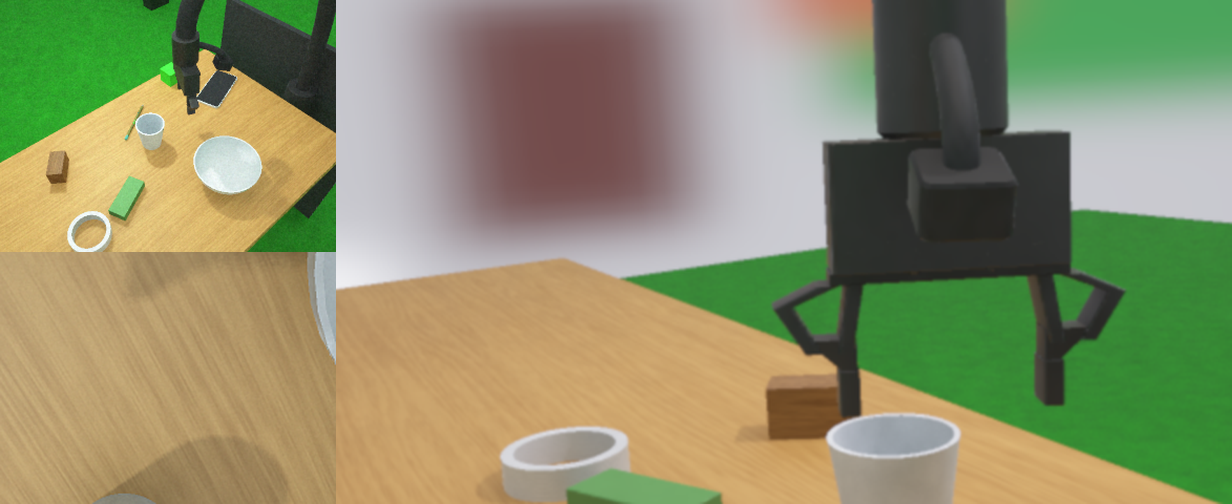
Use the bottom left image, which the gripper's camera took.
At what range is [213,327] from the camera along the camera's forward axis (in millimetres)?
233

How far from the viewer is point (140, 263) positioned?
0.217 metres

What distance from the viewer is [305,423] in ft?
0.849

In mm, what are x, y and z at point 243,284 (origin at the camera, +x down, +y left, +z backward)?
(-44, -35, -227)

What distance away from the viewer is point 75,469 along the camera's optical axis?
0.824 feet

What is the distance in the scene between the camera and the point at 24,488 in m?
0.251

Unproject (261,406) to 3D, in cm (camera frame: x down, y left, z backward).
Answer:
(1.4, -4.7, -25.2)

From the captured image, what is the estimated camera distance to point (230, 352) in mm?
239

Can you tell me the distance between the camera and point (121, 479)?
257 mm

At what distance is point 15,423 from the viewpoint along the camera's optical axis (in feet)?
0.778

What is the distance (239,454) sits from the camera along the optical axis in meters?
0.261

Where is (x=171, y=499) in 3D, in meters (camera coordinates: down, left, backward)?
(0.065, -0.001, -0.265)
